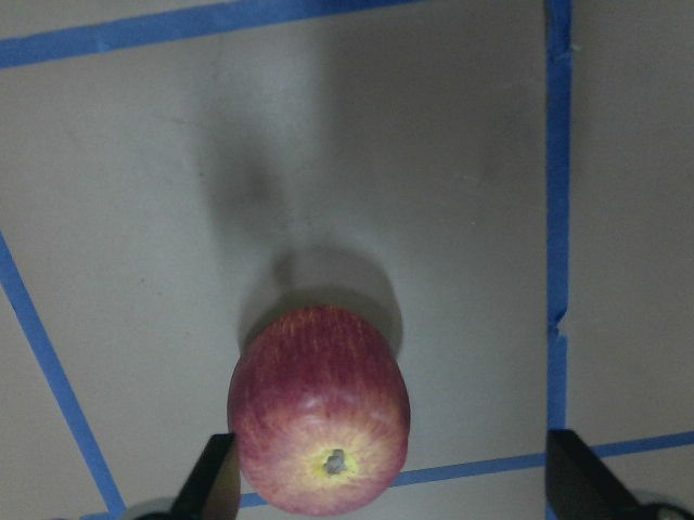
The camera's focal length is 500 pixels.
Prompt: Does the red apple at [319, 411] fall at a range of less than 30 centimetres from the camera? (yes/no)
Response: yes

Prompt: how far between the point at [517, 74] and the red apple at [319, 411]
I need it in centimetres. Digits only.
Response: 14.5

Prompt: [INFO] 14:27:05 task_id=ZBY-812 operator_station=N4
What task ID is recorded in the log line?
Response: ZBY-812

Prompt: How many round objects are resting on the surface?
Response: There is one round object on the surface.

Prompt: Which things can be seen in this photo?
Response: A red apple, blue tape and dark gripper fingers

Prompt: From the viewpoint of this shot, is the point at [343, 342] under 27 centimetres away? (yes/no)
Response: yes

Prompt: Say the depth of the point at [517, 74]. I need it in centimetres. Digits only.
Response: 18.9

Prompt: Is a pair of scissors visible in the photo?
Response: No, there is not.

